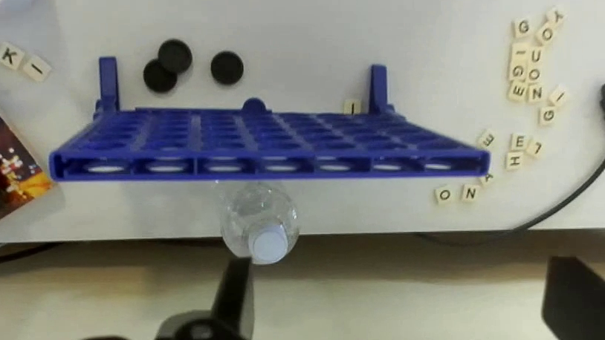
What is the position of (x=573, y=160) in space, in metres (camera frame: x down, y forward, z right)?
(-0.010, 0.634, 0.313)

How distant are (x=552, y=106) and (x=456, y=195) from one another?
5.66 inches

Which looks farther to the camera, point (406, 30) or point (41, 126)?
point (406, 30)

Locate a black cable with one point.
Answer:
(586,185)

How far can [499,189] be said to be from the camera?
2.052 ft

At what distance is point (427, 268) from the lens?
683 millimetres

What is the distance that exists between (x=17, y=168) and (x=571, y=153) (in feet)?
1.926

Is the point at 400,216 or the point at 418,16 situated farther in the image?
the point at 400,216

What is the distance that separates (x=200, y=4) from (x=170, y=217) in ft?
0.711

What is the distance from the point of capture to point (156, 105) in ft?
1.778

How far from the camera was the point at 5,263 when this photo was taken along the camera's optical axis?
0.614m

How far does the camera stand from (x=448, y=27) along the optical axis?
575 millimetres

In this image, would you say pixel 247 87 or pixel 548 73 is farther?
pixel 548 73

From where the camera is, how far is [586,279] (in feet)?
0.453

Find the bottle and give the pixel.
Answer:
(259, 219)

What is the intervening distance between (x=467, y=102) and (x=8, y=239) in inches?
19.69

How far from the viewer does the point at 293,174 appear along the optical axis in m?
0.325

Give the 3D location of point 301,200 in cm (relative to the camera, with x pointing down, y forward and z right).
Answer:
(3.4, 59.1, -0.1)

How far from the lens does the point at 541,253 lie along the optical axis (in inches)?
30.25
